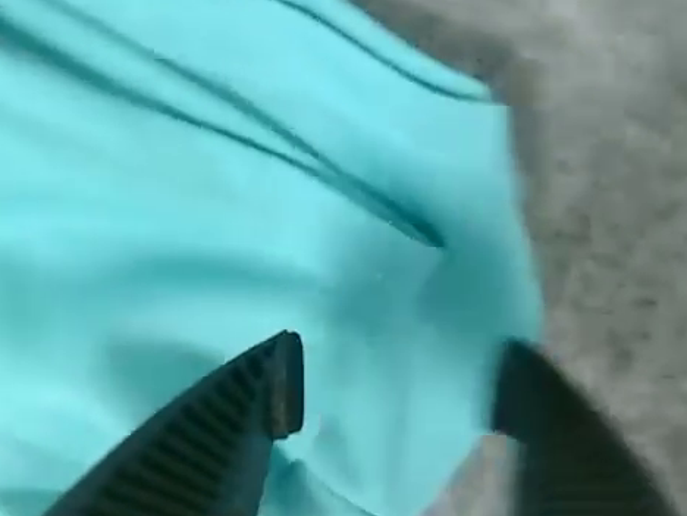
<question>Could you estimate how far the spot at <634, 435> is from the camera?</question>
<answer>6 in</answer>
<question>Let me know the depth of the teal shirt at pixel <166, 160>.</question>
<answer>5 in</answer>
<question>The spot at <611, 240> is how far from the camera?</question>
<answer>6 in</answer>
